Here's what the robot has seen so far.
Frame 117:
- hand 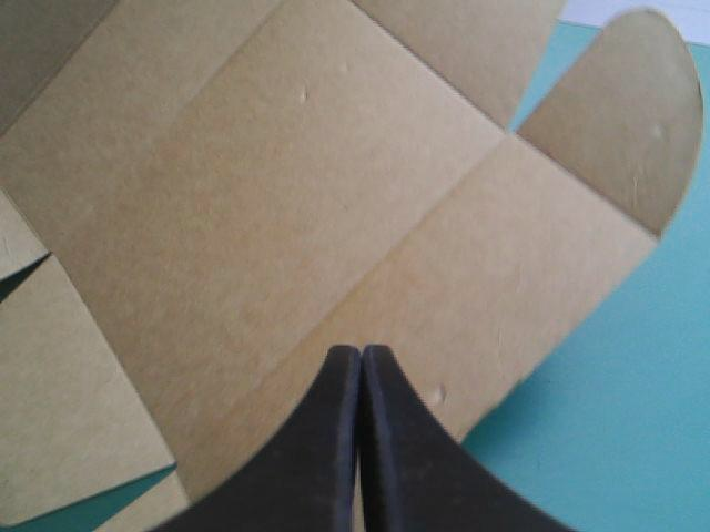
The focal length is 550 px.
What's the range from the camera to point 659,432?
Roughly 326 mm.
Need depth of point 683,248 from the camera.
Roughly 414 mm.
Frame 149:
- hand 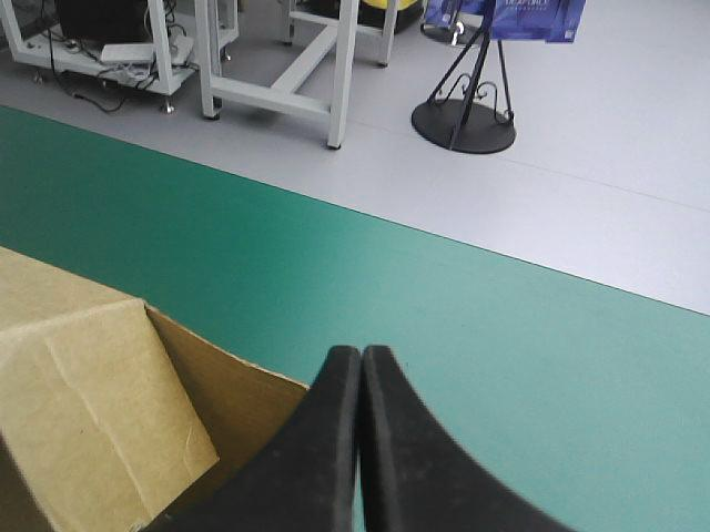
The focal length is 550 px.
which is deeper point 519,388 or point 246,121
Point 246,121.
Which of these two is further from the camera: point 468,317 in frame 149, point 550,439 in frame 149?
Point 468,317 in frame 149.
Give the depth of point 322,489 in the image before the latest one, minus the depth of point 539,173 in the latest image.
-2347 mm.
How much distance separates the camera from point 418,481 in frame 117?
Roughly 71 mm.
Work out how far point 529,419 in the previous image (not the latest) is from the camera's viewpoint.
Roughly 332 mm.
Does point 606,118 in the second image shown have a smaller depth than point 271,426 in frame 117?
No.
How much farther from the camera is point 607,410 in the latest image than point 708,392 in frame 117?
201 mm.
